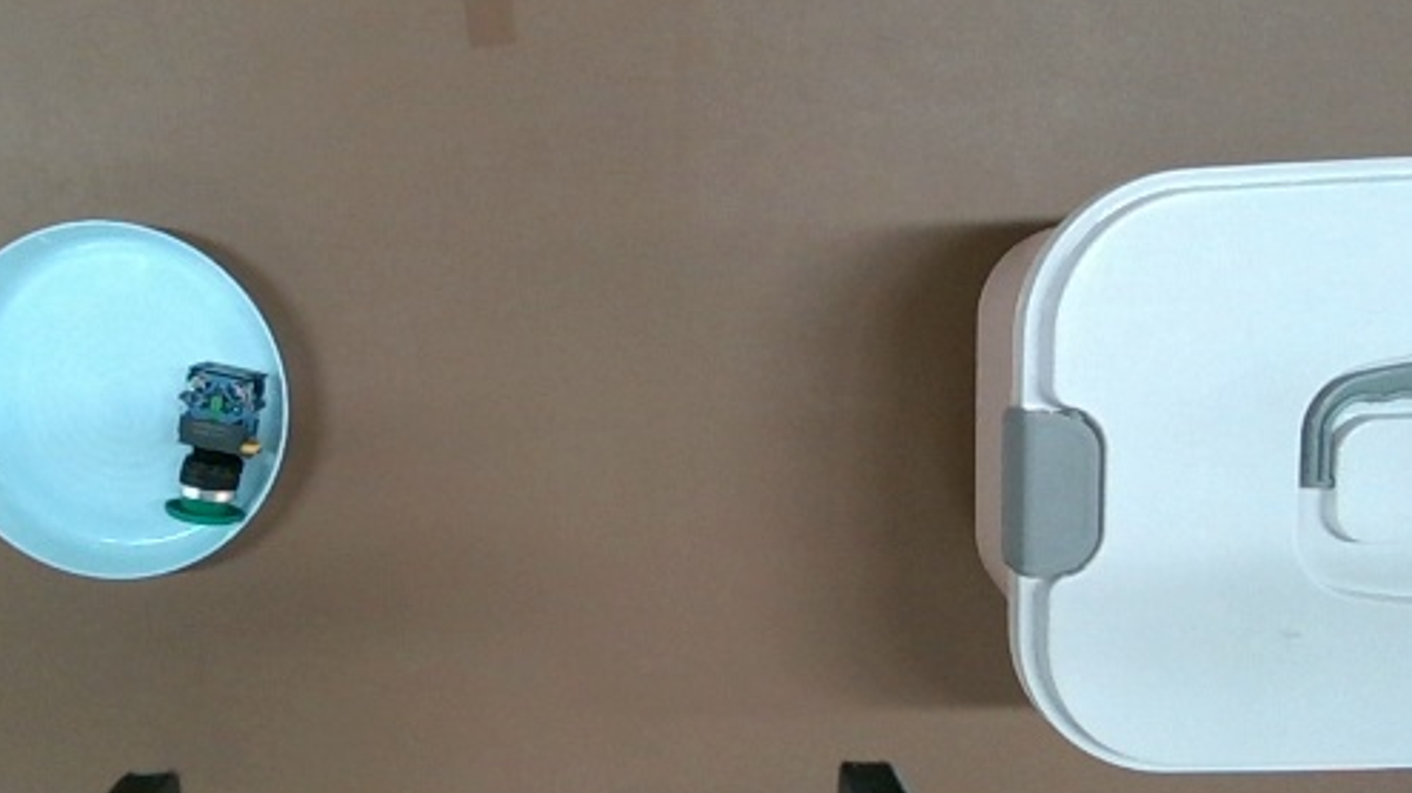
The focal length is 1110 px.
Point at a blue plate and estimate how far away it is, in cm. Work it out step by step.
Pixel: (52, 389)
Endpoints: (98, 577), (117, 223)
Apparent span = √((117 − 98)² + (577 − 223)²) = 355 px
True span ≈ 18.4 cm
Depth = focal length × true span / apparent span = 1110 × 18.4 / 355 = 57.5 cm
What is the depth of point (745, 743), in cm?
59.4
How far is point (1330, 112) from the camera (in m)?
0.545
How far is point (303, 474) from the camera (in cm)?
58.1
